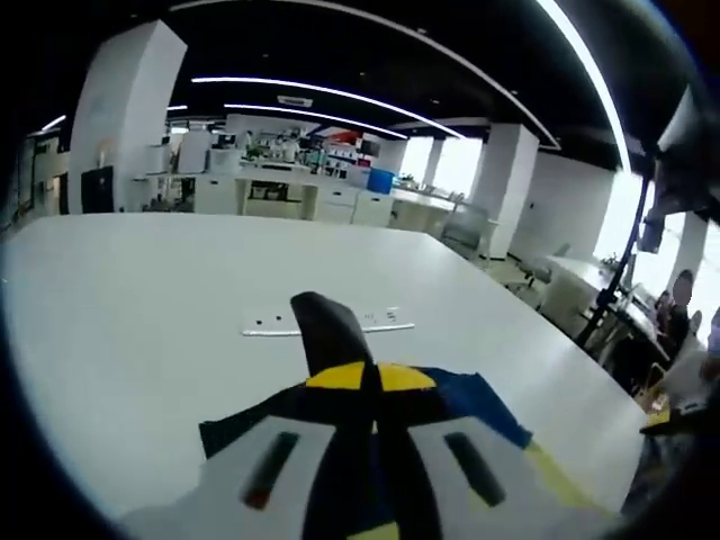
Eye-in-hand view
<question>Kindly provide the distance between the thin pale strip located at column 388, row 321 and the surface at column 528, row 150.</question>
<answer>450 centimetres.</answer>
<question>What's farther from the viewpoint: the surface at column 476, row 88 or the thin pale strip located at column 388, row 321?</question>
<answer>The surface at column 476, row 88.</answer>
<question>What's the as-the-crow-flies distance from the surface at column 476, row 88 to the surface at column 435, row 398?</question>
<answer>408 centimetres.</answer>
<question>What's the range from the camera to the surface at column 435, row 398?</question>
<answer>8 centimetres.</answer>
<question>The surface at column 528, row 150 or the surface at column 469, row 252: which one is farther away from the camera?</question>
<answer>The surface at column 528, row 150.</answer>
